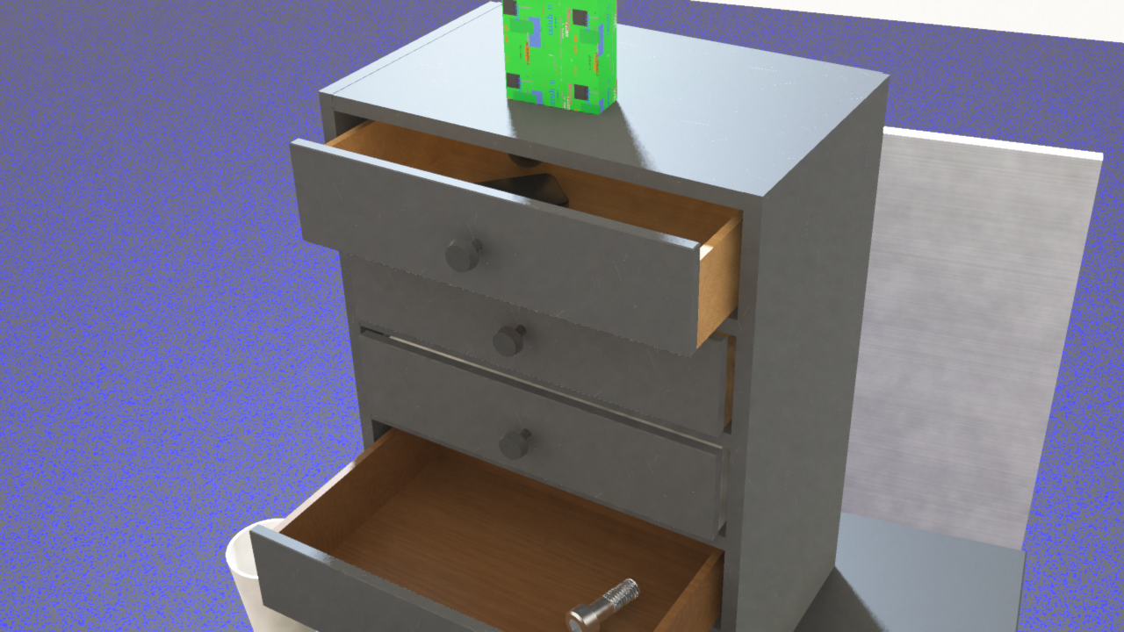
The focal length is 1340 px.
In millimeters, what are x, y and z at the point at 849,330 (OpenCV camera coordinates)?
(278, 14, 1293)

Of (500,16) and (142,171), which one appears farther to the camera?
(142,171)

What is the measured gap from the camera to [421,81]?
1202mm

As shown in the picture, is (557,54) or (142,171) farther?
(142,171)

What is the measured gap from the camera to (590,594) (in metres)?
1.28

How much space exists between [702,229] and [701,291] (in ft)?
0.62

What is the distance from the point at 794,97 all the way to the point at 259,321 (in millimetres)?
2775

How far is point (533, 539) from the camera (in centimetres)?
134.7

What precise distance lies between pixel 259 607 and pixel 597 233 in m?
0.61

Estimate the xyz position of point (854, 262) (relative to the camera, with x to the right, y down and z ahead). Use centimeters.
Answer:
(27.3, -5.0, 124.7)

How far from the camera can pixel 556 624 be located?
124.6 cm

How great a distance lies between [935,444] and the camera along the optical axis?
1.89m

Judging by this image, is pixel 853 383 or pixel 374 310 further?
pixel 853 383

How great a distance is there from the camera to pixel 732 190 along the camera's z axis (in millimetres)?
1004

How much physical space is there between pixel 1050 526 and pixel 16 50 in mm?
4554

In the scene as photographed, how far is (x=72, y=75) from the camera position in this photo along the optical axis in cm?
533.2

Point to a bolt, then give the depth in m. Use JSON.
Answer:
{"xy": [601, 607], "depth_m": 1.230}

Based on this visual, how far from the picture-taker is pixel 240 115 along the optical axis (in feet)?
16.23
